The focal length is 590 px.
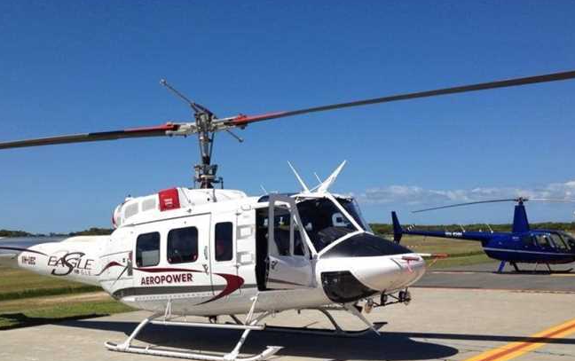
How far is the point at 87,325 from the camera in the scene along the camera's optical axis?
46.5 ft

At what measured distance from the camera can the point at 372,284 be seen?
886 cm

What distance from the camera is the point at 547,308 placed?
600 inches

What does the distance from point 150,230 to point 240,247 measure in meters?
2.23

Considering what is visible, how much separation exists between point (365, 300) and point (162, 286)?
372 centimetres

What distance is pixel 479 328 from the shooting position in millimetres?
12295

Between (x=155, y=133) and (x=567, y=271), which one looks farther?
(x=567, y=271)

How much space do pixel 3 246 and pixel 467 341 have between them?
10984 millimetres

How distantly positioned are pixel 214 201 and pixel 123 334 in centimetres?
408

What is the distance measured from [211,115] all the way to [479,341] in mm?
6327

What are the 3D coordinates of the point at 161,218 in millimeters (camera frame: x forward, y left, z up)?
(11117, 2379, -720)

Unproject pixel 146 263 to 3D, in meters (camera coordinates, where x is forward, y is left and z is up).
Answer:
(11.14, 2.66, -1.58)

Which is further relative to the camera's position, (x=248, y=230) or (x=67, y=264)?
(x=67, y=264)

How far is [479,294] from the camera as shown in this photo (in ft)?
62.2

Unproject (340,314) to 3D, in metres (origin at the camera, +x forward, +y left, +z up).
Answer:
(14.89, -1.33, -3.38)

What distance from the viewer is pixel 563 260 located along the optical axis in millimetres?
26803

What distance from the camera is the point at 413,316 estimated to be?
47.0 ft

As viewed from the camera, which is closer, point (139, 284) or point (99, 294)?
point (139, 284)

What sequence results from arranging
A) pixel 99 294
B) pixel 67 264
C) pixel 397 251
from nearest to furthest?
1. pixel 397 251
2. pixel 67 264
3. pixel 99 294

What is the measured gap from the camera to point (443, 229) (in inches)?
1282

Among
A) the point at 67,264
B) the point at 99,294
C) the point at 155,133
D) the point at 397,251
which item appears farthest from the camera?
the point at 99,294

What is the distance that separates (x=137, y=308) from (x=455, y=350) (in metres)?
6.12

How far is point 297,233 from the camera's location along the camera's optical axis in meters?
9.56
